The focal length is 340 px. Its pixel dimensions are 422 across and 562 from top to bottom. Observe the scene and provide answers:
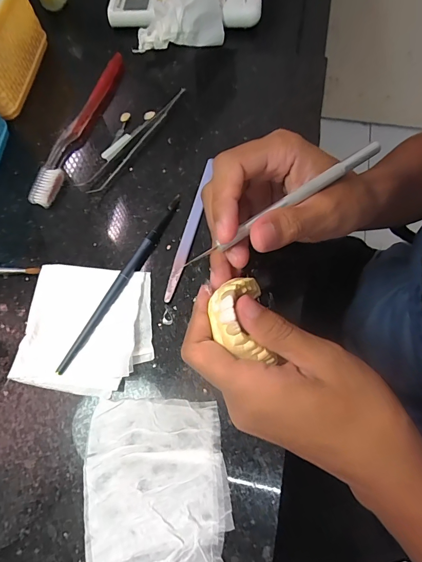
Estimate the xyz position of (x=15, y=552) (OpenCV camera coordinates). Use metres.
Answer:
(-0.121, 0.168, 0.212)

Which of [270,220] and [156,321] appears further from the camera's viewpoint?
[156,321]

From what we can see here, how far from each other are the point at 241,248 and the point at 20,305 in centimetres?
18.8

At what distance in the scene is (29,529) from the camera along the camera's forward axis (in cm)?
21.6

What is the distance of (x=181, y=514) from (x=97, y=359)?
0.114 meters

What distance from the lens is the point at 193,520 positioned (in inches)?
8.38

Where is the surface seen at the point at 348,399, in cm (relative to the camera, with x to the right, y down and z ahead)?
(6.9, 5.9, 17.1)

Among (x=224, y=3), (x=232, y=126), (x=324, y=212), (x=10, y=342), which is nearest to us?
(x=324, y=212)

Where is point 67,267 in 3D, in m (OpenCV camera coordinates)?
(-0.115, -0.010, 0.274)

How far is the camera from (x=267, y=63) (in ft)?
1.176

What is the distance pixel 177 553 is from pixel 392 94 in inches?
57.16

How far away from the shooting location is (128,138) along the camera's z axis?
321 millimetres

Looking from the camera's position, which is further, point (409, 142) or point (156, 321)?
point (409, 142)

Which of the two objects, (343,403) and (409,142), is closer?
(343,403)

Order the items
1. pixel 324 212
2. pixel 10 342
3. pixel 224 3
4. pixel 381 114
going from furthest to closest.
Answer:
pixel 381 114 → pixel 224 3 → pixel 10 342 → pixel 324 212

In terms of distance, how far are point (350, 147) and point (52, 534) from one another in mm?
1420

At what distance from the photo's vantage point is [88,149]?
32.6 centimetres

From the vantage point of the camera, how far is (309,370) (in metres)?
0.182

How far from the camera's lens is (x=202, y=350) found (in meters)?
0.187

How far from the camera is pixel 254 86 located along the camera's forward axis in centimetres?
34.4

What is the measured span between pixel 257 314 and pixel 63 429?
161 mm

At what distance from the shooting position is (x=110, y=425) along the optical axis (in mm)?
236

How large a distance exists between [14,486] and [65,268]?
0.503 ft
